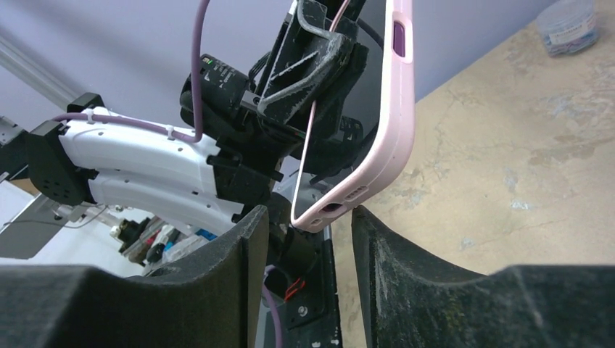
**For the phone at x=355, y=157, what's the left/right correction for the gripper in centimetres? Number only. Count left as positive.**
-1.5

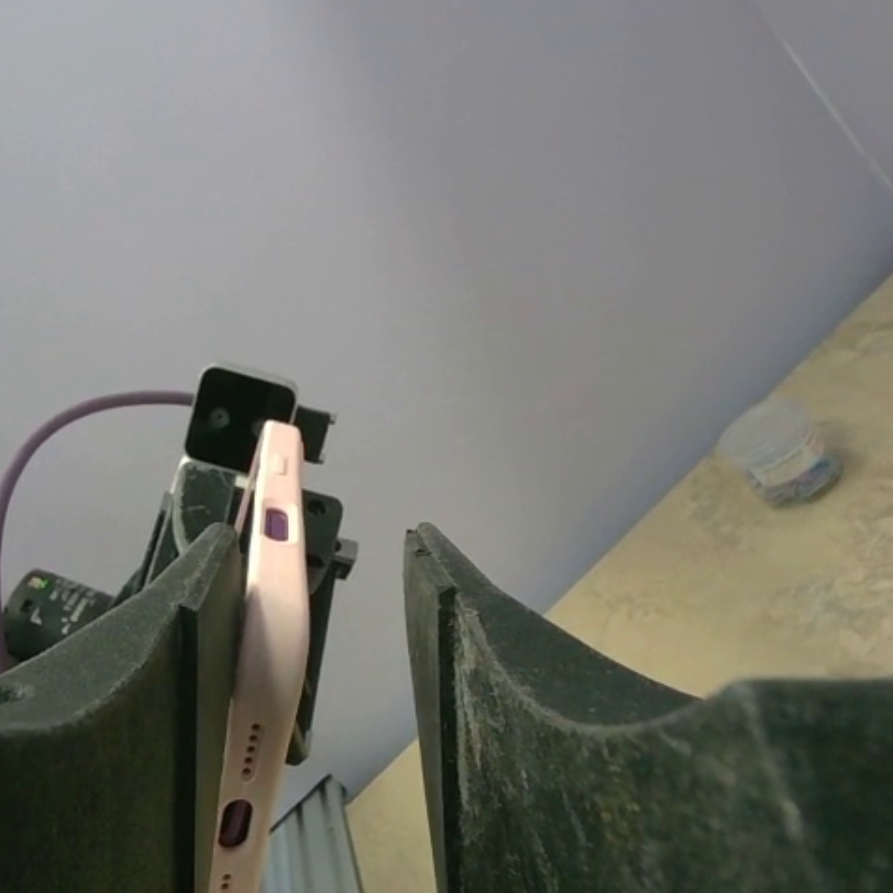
**For the phone at x=272, y=644, what's the left/right correction for the gripper in centimetres? Number only. Count left as positive.**
+0.8

